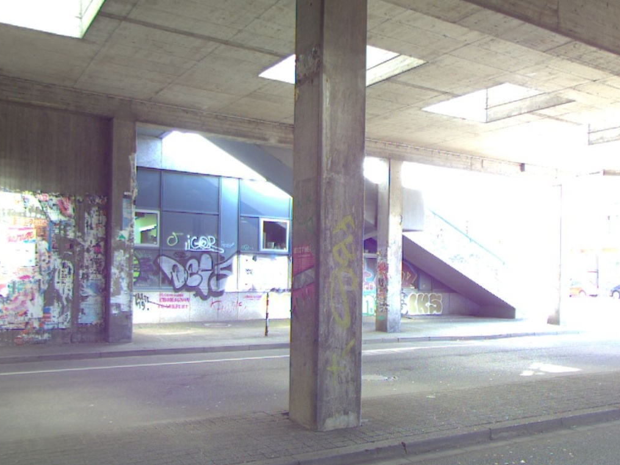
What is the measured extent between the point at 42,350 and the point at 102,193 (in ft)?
11.0

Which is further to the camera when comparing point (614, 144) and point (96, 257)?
point (614, 144)

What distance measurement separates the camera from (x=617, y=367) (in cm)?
877

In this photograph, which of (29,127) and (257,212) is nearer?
(29,127)

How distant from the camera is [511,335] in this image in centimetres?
1513

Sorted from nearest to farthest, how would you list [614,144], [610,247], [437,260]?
[614,144]
[437,260]
[610,247]

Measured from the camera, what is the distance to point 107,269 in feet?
40.1

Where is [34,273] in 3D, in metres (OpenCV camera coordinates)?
(-5.36, 0.78, 11.73)

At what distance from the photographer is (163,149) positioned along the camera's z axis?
54.6ft

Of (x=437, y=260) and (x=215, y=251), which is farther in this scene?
(x=437, y=260)

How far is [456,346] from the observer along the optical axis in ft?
40.4

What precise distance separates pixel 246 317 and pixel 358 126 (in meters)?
12.3

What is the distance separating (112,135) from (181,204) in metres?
4.64

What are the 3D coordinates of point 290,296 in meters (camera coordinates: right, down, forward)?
(-0.18, 0.57, 5.48)

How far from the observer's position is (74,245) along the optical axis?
12.1 m

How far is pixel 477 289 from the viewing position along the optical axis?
21.1 m

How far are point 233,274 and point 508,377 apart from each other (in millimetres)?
11055

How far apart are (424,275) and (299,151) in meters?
16.5

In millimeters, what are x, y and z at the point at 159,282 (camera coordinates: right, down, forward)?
(-4115, 1313, 16461)

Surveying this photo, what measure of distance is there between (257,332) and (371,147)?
5.54m

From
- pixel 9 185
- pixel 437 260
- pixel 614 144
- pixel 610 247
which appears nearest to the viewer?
pixel 9 185

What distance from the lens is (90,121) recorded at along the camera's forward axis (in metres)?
12.4

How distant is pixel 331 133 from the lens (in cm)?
533
